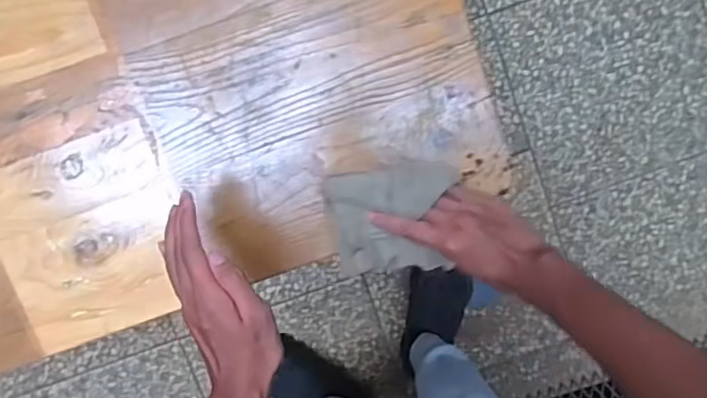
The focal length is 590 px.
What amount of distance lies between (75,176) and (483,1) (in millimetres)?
812

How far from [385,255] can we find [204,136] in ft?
0.763

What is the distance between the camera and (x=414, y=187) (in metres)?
0.610

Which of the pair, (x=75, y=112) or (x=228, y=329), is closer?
(x=228, y=329)

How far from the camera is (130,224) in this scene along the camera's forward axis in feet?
2.125

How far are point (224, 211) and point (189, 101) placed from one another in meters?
0.131

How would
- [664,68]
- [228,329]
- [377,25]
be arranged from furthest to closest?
[664,68]
[377,25]
[228,329]

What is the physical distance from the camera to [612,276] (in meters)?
1.207

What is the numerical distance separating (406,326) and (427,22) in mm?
701

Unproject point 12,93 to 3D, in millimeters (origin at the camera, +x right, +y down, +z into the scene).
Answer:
(-359, -111, 625)

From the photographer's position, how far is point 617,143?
45.95 inches

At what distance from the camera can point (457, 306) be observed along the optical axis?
117.4cm

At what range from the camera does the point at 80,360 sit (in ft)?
3.970

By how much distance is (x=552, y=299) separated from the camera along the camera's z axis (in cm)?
53.5

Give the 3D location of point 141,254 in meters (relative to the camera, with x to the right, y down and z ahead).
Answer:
(-0.234, 0.061, 0.654)

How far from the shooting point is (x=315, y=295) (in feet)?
3.949

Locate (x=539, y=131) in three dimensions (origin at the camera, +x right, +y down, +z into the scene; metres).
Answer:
(0.365, -0.132, 1.162)

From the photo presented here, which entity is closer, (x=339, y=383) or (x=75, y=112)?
(x=75, y=112)

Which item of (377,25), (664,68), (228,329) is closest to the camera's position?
(228,329)

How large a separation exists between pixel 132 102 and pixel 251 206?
0.546 feet

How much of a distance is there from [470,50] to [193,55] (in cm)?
29.1

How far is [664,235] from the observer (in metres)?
1.195
